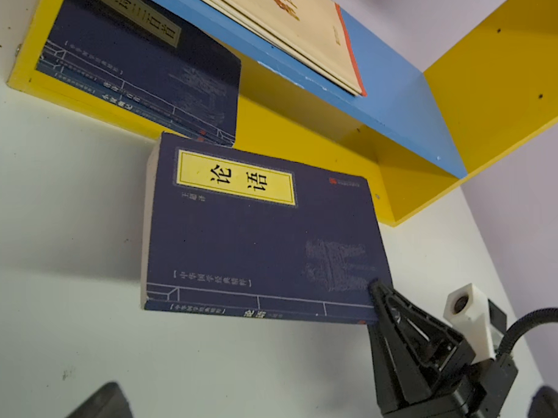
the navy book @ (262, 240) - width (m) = 0.116
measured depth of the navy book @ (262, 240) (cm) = 28.4
